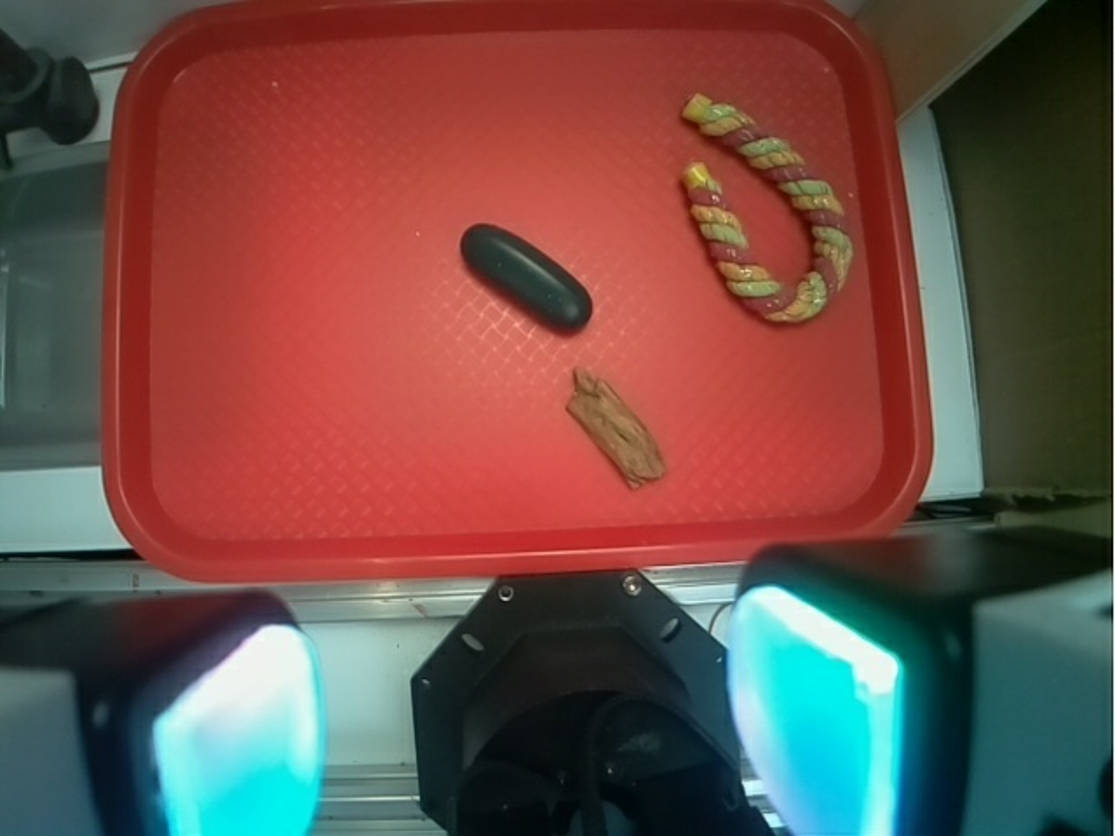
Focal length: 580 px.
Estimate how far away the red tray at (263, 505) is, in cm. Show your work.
Physical size ≈ 40.9 cm
Edges: (107, 290), (917, 290)
Size in pixels = 917 − 107 = 810 px
Depth = focal length × physical size / size in pixels = 580 × 40.9 / 810 = 29.3 cm
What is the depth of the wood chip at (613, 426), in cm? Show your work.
Physical size ≈ 6.4 cm
Edges: (574, 378), (656, 480)
Size in pixels = √((656 − 574)² + (480 − 378)²) = 131 px
Depth = focal length × physical size / size in pixels = 580 × 6.4 / 131 = 28.3 cm
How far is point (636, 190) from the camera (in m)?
0.293
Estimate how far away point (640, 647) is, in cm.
25.9
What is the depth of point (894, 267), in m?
0.280
